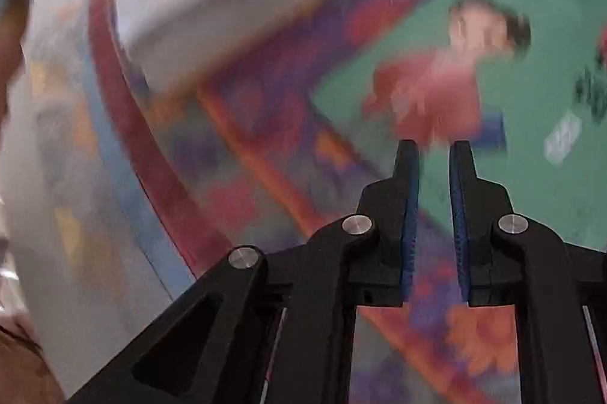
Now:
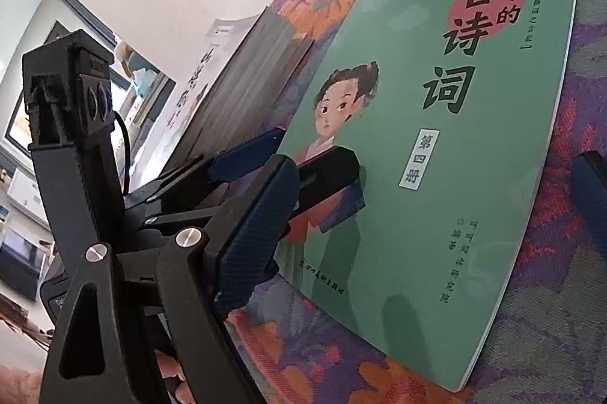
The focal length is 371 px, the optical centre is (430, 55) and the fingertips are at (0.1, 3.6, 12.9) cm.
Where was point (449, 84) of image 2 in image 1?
[594, 93]
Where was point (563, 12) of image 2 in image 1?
out of view
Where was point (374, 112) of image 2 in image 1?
[524, 70]
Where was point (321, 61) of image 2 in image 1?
out of view
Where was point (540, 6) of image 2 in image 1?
out of view
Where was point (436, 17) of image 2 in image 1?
[588, 26]
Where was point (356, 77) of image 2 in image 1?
[504, 17]
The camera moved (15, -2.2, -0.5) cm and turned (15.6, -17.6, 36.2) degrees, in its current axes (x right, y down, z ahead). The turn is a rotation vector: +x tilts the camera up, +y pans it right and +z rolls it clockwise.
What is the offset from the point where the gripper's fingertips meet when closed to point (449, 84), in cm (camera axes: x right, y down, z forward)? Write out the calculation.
Same point in image 1: (594, 93)
Lens distortion: noticeable, but triangulation still works here
With the camera's turn undone = (594, 93) rotated by (-15.6, 17.6, -36.2) degrees = (780, 38)
Disparity in x = 780 − 449 = 331 px
Pixels from centre = 780 − 430 = 350 px
Depth = (focal length × move right − pixels from centre × move ahead) ÷ disparity = (371 × 15 − 350 × (-0.5)) ÷ 331 = (5565 − (-175)) ÷ 331 = 5740 ÷ 331 = 17.3 cm
Right of the camera = (x − centre x) × depth ÷ focal length = (449 − 430) × 17.3 ÷ 371 = 0.9 cm
Down from the camera = (y − centre y) × depth ÷ focal length = (84 − 55) × 17.3 ÷ 371 = 1.4 cm
Offset = (right, down, depth) − fingertips = (0.9, 1.4, 17.3) − (0.1, 3.6, 12.9) = (0.8, -2.2, 4.4) cm
Would closing now pinch that exact spot? no
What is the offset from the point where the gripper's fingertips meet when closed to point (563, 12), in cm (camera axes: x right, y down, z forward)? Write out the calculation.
Same point in image 1: out of view, so can't triangulate
Depth by eye ≈ 15.2 cm
Right of the camera ≈ 5.7 cm
Down from the camera ≈ -1.8 cm
Offset = (right, down, depth) − fingertips = (5.7, -1.8, 15.2) − (0.1, 3.6, 12.9) = (5.6, -5.4, 2.3) cm
Would closing now pinch that exact spot? no
